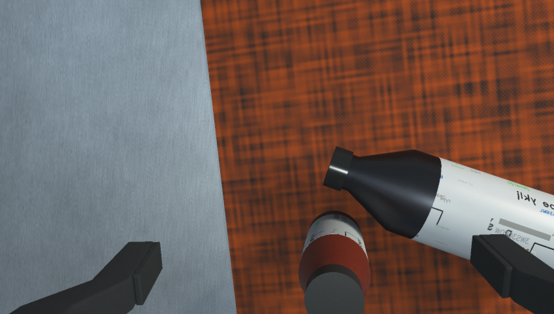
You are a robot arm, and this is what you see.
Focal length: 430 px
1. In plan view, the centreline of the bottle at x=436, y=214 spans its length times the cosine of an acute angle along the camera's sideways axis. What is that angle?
approx. 18 degrees
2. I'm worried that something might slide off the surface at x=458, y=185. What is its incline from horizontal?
approx. 34 degrees
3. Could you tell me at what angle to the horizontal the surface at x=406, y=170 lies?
approx. 42 degrees
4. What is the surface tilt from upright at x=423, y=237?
approx. 39 degrees
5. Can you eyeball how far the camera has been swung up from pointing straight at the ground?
approx. 9 degrees
